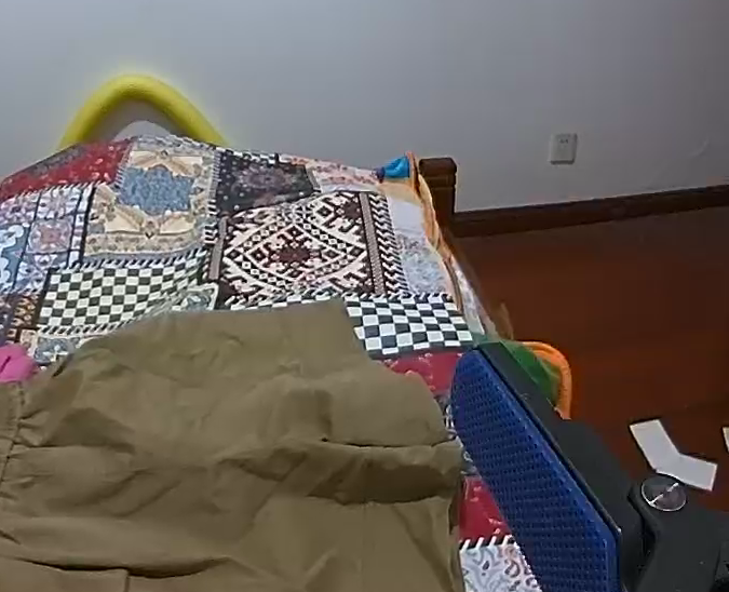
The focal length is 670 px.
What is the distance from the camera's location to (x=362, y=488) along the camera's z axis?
459mm

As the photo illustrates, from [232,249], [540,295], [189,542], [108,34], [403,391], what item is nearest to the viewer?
[189,542]

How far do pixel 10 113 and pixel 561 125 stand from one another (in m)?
1.613

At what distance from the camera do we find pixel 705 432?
4.253ft

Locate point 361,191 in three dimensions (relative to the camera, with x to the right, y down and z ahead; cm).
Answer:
(-0.4, -13.7, 88.2)

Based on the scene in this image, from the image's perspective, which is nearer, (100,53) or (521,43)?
(100,53)

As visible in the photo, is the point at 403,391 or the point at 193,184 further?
the point at 193,184

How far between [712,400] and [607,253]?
68.6 cm

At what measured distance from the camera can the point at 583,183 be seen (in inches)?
81.16

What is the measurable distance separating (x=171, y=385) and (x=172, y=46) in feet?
4.290

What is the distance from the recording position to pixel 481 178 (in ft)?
6.470

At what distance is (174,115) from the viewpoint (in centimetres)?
166.2

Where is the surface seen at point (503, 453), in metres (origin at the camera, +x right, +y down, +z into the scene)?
(0.024, 0.026, 0.107)

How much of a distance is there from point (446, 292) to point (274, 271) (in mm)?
193

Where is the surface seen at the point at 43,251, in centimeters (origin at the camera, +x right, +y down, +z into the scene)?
(-41.3, -5.1, 79.4)

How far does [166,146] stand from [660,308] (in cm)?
134.8

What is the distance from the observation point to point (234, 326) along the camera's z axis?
0.628m

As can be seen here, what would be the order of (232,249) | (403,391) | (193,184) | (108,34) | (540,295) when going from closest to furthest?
(403,391)
(232,249)
(193,184)
(108,34)
(540,295)

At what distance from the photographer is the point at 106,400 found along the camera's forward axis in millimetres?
485

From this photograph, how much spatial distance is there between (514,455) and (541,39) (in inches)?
74.65

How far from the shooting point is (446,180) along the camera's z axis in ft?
3.971

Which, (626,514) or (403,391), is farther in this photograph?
(403,391)

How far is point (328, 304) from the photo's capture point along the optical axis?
26.37 inches
